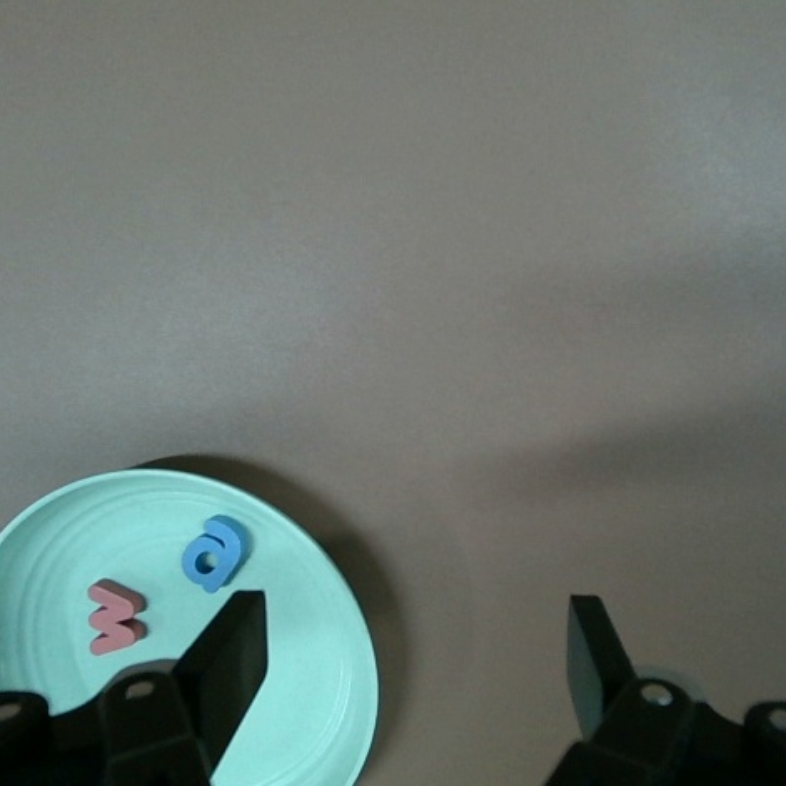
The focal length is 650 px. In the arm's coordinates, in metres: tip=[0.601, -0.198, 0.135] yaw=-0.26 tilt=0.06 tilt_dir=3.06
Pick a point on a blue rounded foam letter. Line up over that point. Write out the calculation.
Blue rounded foam letter: at (216, 553)
Going straight down, the gripper lands at: (453, 495)
Gap right in the picture ~ -0.110 m
Gap up in the picture ~ -0.025 m
Picture right, in the arm's axes = (cos(yaw), sin(yaw)) = (cos(-0.26), sin(-0.26)) = (0.966, -0.257)
Picture up, in the arm's axes = (-sin(yaw), cos(yaw)) = (0.257, 0.966)
Move = gap right * picture right + gap up * picture up = -0.110 * (0.966, -0.257) + (-0.025) * (0.257, 0.966) = (-0.113, 0.004) m
New position = tip + move = (0.601, -0.198) + (-0.113, 0.004) = (0.488, -0.194) m
Length of the move = sqrt((-0.113)**2 + 0.004**2) = 0.113 m
Lined up before moving (within 0.02 m)? 0.113 >= 0.02, so no
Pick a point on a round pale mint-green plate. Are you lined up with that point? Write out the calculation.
Round pale mint-green plate: at (19, 569)
Going straight down, the gripper lands at: (453, 495)
Gap right in the picture ~ -0.208 m
Gap up in the picture ~ -0.034 m
Picture right, in the arm's axes = (cos(yaw), sin(yaw)) = (cos(-0.26), sin(-0.26)) = (0.966, -0.257)
Picture up, in the arm's axes = (-sin(yaw), cos(yaw)) = (0.257, 0.966)
Move = gap right * picture right + gap up * picture up = -0.208 * (0.966, -0.257) + (-0.034) * (0.257, 0.966) = (-0.210, 0.021) m
New position = tip + move = (0.601, -0.198) + (-0.210, 0.021) = (0.391, -0.177) m
Length of the move = sqrt((-0.210)**2 + 0.021**2) = 0.211 m
Lined up (within 0.02 m)? 0.211 >= 0.02, so no
